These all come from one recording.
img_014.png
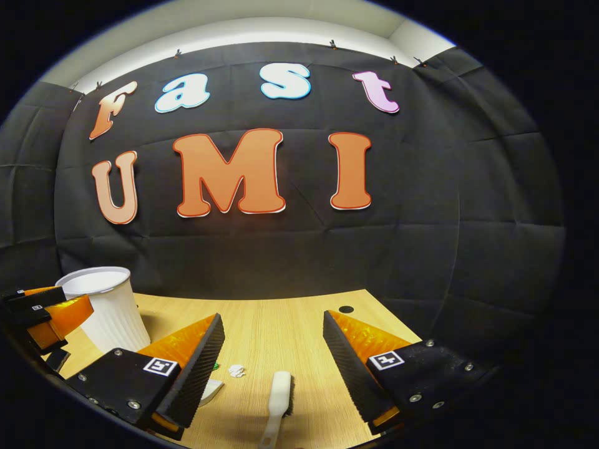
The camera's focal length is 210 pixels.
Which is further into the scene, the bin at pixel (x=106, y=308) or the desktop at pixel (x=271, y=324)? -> the desktop
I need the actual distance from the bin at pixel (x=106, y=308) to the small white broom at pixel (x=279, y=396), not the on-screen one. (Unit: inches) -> 14.5 inches
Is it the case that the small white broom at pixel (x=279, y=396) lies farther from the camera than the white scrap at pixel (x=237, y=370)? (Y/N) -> N
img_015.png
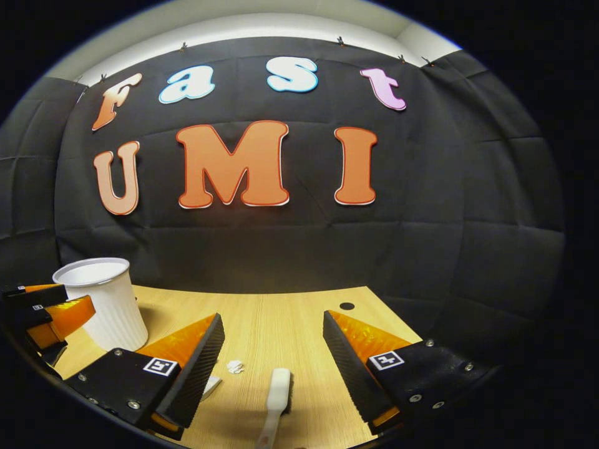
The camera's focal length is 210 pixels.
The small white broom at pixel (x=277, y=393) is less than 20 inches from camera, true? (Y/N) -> Y
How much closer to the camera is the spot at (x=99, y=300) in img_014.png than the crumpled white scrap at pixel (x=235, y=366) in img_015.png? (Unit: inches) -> 3.7 inches
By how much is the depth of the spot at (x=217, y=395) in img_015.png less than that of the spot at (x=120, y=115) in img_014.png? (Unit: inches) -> 11.0 inches
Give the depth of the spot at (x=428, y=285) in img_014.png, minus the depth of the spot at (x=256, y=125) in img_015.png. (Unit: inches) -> 8.6 inches
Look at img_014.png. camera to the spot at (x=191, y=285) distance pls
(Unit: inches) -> 24.4 inches
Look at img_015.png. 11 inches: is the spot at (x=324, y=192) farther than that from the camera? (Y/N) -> Y
